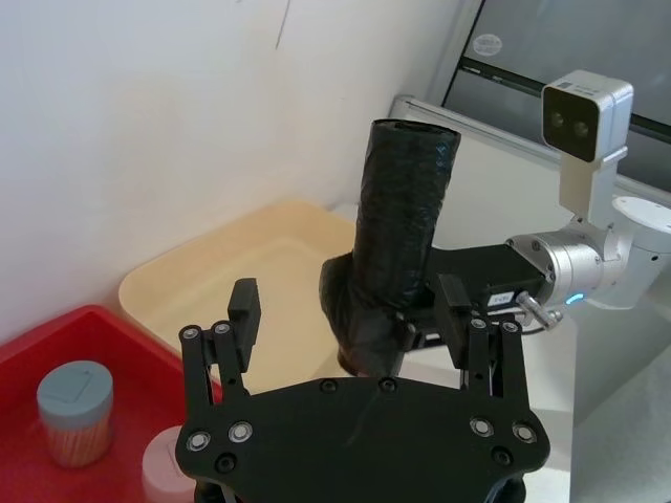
How far does the surface at (401, 328) lie from the point of view of this shot? 234 mm
Say whether the surface at (202, 287) sits closer to the lens than the surface at (282, 250) does. Yep
Tell me the distance between the camera and the surface at (359, 168). 936 mm
Distance of the surface at (502, 449) relative to the surface at (401, 328)? 131 mm
Give the 3D distance separating the surface at (309, 254) and the surface at (602, 69). 835 mm
how far away is the surface at (282, 250) from the surface at (202, 287) 187 mm
